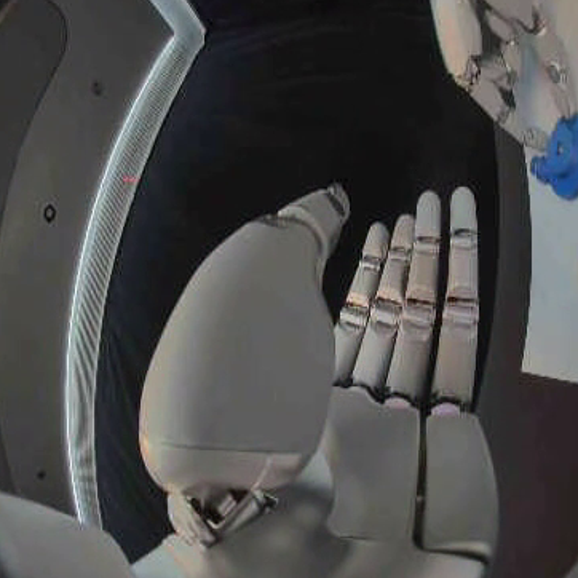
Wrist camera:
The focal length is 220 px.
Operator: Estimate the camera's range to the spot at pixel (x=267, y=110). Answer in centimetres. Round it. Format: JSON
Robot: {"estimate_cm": 55}
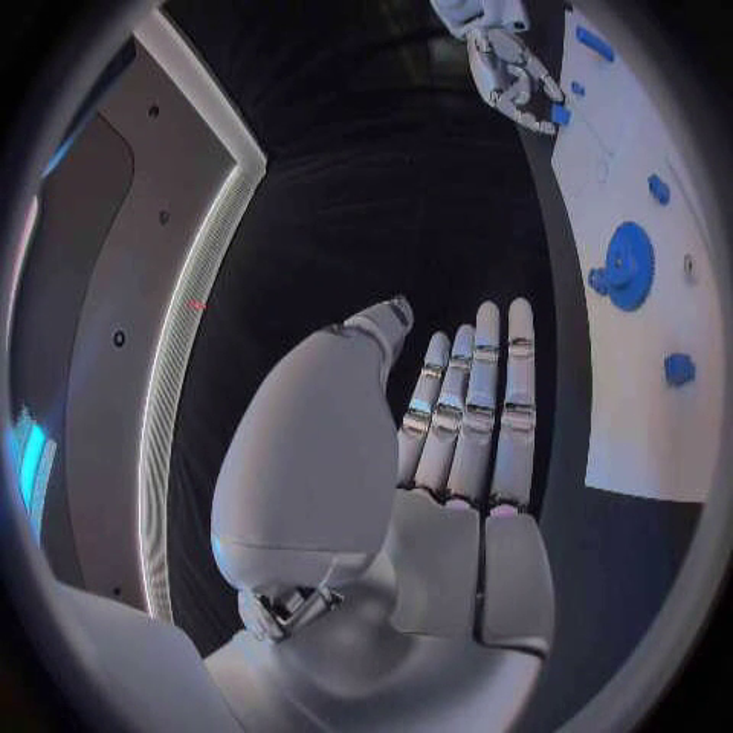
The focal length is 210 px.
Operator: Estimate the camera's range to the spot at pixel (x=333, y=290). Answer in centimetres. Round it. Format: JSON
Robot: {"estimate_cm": 51}
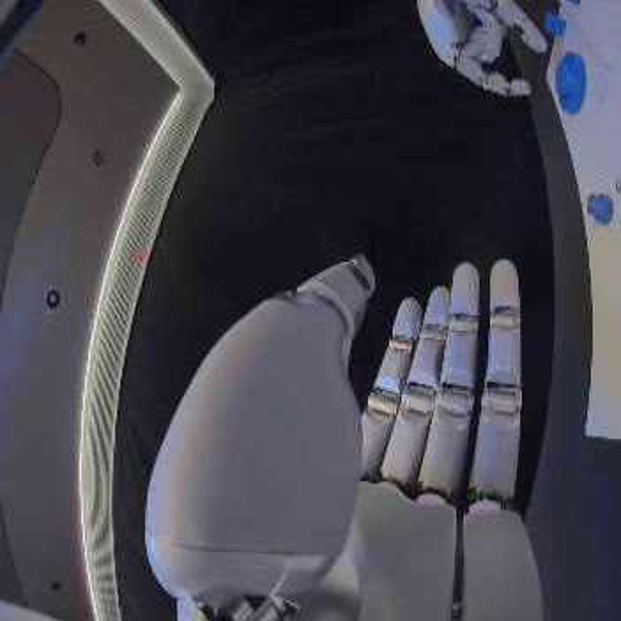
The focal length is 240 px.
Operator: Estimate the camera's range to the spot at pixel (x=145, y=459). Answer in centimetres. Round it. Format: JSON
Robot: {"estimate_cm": 77}
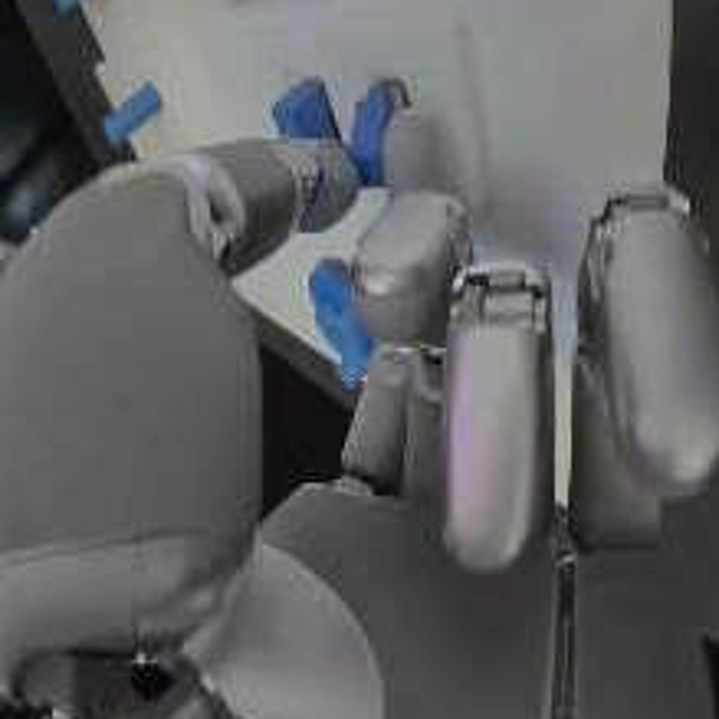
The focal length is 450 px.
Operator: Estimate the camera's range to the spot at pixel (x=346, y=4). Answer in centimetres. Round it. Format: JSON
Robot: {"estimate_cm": 12}
